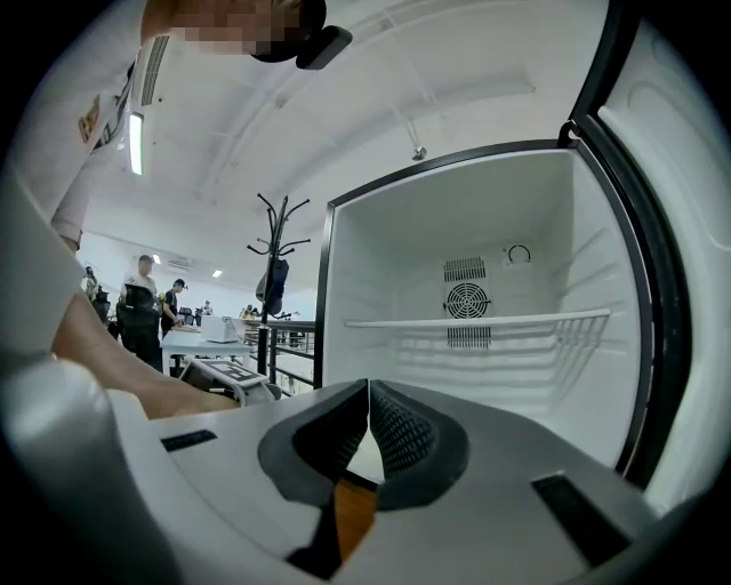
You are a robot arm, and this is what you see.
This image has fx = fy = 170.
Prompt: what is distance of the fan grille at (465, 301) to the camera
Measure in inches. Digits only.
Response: 14.4

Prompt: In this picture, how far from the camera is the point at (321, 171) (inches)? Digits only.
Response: 131.9

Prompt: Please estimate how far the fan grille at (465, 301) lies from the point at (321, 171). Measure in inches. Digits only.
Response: 168.4

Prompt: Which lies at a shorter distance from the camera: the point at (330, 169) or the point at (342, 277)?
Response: point at (342, 277)

